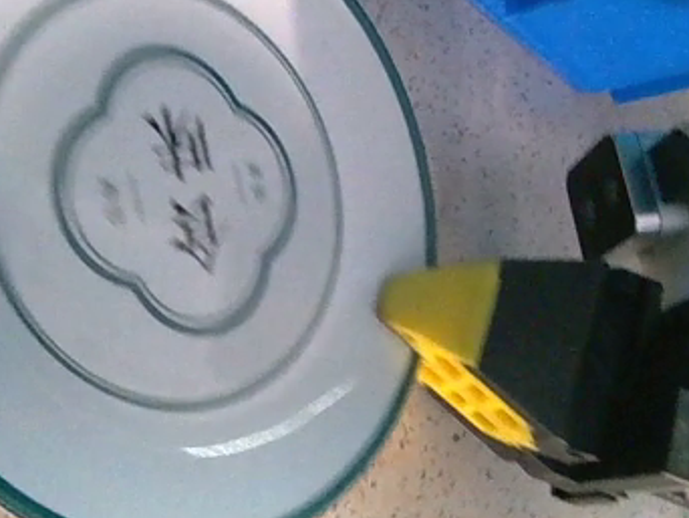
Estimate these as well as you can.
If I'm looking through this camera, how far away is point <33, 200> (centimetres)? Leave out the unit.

18.3

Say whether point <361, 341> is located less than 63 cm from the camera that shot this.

yes

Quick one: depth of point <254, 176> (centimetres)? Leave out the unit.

23.4

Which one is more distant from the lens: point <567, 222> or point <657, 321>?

point <567, 222>

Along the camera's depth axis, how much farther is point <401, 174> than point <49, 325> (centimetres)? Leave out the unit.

8.7

